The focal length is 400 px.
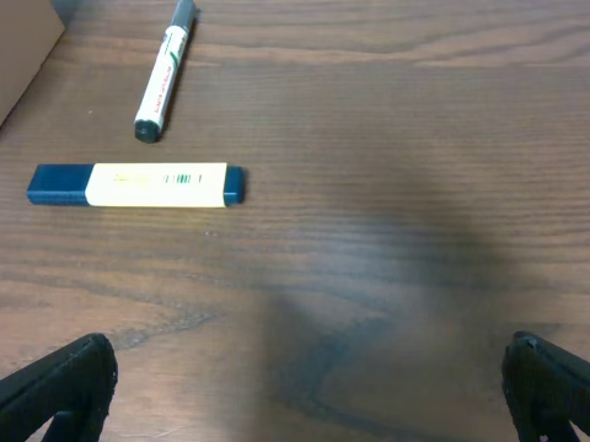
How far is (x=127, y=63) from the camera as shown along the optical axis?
0.293m

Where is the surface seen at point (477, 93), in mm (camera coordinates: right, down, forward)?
(121, -84, 259)

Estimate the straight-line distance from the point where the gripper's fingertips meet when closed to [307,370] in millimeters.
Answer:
89

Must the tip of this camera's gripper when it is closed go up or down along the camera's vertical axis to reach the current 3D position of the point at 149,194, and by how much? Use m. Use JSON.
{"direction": "up", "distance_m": 0.049}

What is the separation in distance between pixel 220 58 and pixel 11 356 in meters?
0.223

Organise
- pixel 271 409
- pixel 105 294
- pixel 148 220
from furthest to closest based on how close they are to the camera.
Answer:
pixel 148 220 > pixel 105 294 > pixel 271 409

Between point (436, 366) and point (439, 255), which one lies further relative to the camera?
point (439, 255)

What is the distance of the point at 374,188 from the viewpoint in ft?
0.740

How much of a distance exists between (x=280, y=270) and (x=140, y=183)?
91mm

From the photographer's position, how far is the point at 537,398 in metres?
0.083

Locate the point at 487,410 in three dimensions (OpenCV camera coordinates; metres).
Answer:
(0.081, 0.080, 0.166)

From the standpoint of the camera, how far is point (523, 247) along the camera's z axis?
20.2 cm

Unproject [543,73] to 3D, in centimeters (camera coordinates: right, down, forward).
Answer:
(17.1, -10.1, 26.6)

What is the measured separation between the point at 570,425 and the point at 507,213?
0.496ft

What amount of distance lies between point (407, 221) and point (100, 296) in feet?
0.535

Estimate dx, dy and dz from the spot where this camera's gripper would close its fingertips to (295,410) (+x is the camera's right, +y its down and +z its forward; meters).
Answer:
(-0.002, 0.047, 0.076)

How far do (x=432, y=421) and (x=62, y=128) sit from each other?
0.896 ft

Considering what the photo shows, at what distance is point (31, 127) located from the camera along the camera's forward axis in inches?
10.43

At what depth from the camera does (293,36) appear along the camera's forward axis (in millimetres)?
299

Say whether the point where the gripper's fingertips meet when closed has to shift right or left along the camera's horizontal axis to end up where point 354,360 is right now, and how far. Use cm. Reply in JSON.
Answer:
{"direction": "right", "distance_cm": 2.4}

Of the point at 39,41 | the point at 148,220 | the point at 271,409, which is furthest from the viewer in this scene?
the point at 39,41

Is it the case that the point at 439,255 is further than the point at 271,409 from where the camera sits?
Yes

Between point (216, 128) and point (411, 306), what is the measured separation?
0.159 meters

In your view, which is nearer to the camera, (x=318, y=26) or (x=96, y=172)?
(x=96, y=172)

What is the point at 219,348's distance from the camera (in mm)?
186

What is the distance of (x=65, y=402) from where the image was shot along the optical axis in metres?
0.077

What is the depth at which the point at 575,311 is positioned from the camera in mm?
184
